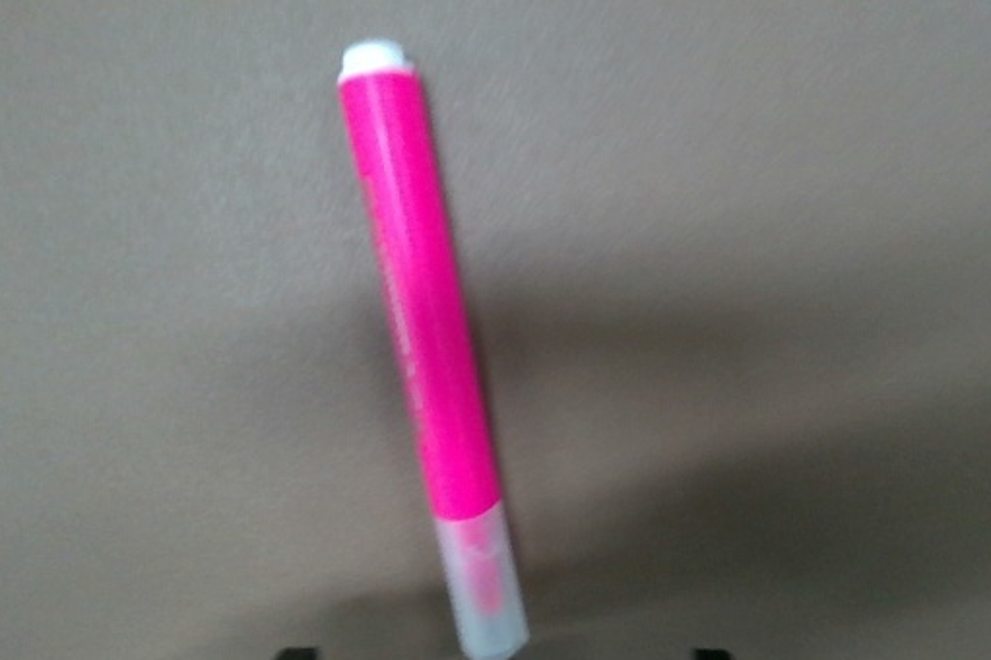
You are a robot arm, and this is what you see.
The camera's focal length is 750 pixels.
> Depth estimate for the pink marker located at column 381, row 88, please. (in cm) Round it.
14 cm.
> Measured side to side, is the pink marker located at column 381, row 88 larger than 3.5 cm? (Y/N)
N.
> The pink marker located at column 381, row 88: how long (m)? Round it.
0.14 m.
